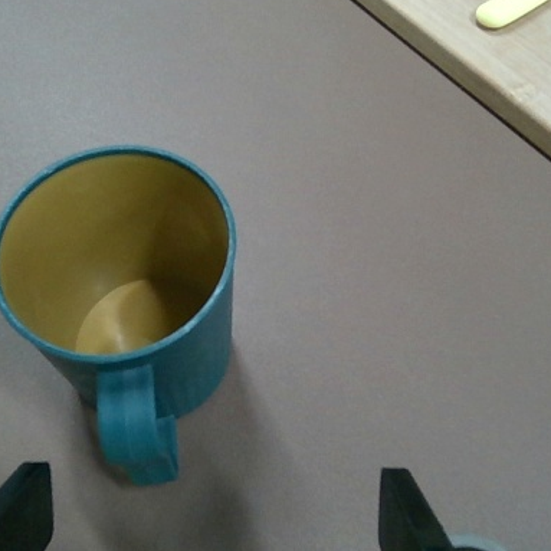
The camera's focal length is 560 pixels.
Prompt: In a depth map coloured red for near and blue for far, would the teal handle located at (137, 438) be redder than the cup located at (111, 252)?
Response: Yes

Prompt: To bring the camera into contact with one of the cup located at (111, 252) or the teal handle located at (137, 438), which needs more travel?
Response: The cup

Prompt: To bring the cup located at (111, 252) within the gripper's grasp, should the gripper travel toward the camera image's left side?
Response: Yes

